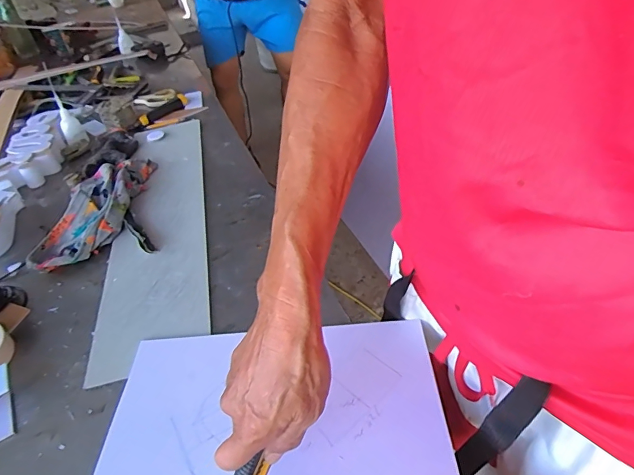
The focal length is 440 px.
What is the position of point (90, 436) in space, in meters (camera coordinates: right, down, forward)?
(-0.221, 0.193, 0.418)

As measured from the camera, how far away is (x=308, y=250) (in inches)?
12.10

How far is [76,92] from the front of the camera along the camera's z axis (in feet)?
3.561

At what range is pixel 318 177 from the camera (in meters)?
0.319

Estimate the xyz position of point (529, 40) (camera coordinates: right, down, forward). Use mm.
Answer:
(80, -74, 166)

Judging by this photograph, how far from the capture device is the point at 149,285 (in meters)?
0.560

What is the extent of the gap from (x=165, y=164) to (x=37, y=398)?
45.6 centimetres

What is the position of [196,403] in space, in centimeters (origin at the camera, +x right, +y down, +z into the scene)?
(-11.9, 16.4, 42.7)

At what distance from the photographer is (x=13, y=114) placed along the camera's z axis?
3.247 ft

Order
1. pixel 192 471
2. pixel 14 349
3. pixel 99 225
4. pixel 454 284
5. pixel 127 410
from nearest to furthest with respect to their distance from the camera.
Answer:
pixel 454 284
pixel 192 471
pixel 127 410
pixel 14 349
pixel 99 225

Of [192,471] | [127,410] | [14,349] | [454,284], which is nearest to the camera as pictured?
[454,284]

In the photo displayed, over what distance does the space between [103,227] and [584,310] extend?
0.599 meters

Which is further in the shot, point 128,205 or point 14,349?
point 128,205

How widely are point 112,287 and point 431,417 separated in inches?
16.51

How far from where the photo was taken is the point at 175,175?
30.15 inches

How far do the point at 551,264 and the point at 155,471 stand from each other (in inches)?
14.21

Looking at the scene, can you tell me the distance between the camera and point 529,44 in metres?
0.167

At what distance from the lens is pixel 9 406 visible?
0.438m

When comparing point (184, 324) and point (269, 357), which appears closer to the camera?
point (269, 357)

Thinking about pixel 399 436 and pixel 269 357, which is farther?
pixel 399 436

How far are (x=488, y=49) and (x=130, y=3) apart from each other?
2.113 m

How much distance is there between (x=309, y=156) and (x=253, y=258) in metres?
0.290

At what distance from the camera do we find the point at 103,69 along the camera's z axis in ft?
3.857
